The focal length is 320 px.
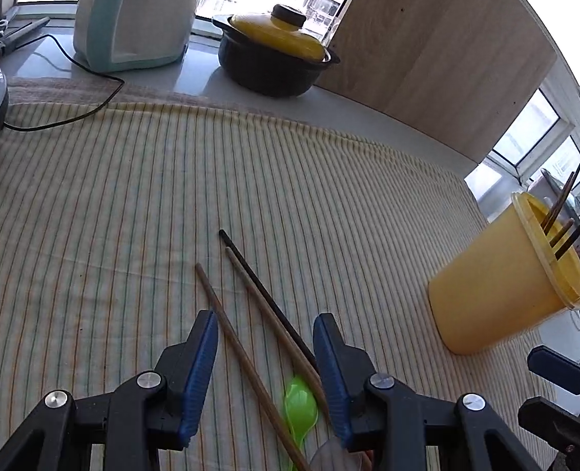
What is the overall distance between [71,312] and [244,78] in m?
0.359

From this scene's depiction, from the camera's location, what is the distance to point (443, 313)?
0.275m

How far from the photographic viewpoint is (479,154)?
72.2 cm

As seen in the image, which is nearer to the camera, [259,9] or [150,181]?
[150,181]

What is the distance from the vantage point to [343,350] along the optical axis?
9.4 centimetres

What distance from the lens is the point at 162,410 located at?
2.67 inches

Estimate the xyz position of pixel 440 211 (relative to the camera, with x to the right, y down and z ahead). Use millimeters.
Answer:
(221, -36, 427)

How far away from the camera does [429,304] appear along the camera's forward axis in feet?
0.970

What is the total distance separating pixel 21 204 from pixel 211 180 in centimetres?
16.0

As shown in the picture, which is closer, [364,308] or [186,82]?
[364,308]

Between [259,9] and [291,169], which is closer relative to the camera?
[291,169]

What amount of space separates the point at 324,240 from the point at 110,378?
0.666ft

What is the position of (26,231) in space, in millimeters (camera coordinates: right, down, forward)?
(-178, -4, 159)

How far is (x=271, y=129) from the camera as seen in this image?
349 mm

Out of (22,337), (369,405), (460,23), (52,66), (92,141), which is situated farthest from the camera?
(460,23)

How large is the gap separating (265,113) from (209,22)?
0.279m

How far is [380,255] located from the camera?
30.4cm

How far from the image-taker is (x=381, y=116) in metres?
0.572

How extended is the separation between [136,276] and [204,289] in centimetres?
4.6

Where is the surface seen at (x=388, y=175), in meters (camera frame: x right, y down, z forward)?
(0.135, -0.081, 0.411)

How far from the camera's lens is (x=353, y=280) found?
268mm

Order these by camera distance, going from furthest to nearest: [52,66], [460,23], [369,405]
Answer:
[460,23], [52,66], [369,405]

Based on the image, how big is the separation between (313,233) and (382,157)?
8.47 inches
